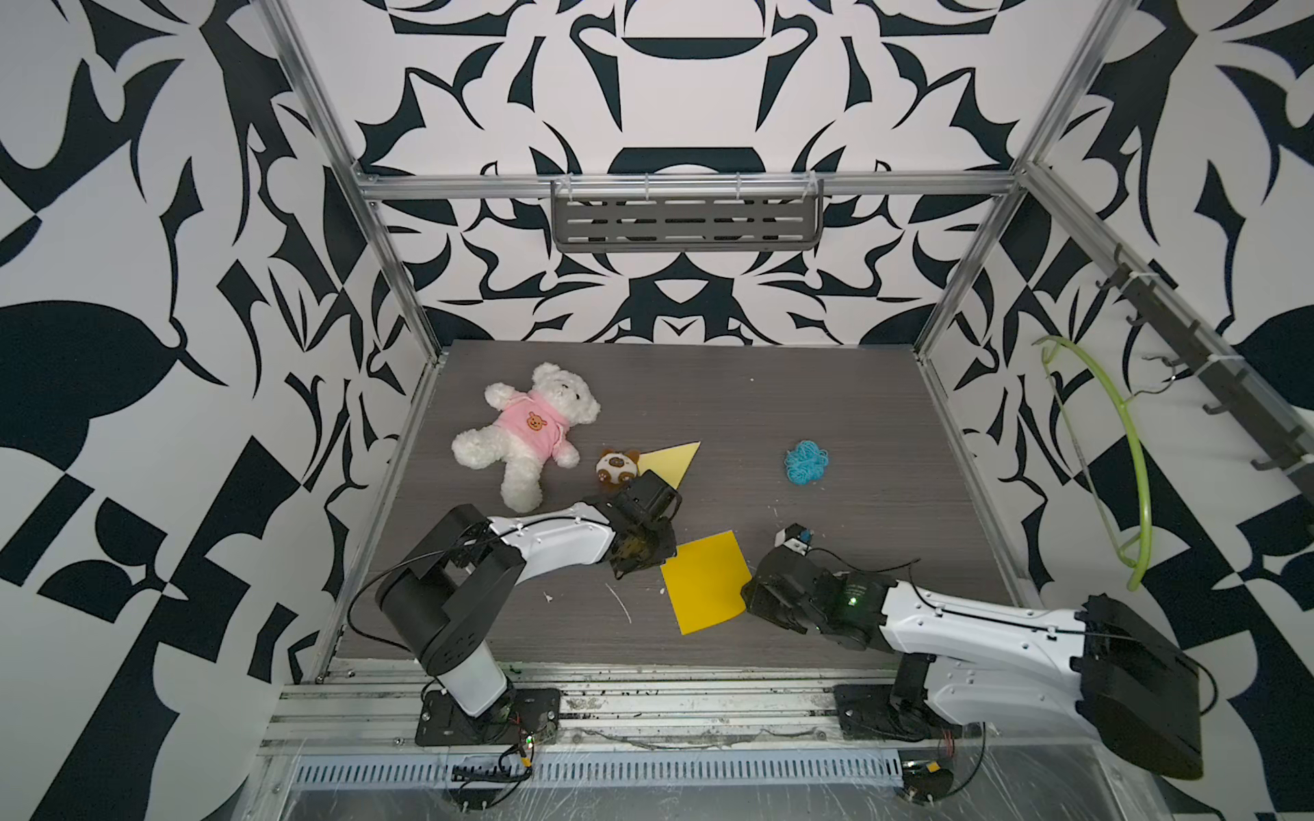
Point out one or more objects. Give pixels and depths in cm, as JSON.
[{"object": "white perforated cable duct", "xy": [649, 767], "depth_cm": 71.7}, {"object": "turquoise yarn ball", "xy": [805, 464], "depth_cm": 99.9}]
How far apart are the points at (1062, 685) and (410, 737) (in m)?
0.798
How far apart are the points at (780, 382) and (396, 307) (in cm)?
86.7
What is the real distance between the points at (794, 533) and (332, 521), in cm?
78.1
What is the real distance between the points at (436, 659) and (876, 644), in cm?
46.7
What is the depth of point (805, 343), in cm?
127.6
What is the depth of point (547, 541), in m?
0.541
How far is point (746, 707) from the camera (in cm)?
76.6
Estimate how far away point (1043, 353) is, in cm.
87.3
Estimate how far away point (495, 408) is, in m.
0.983
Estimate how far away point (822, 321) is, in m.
1.225
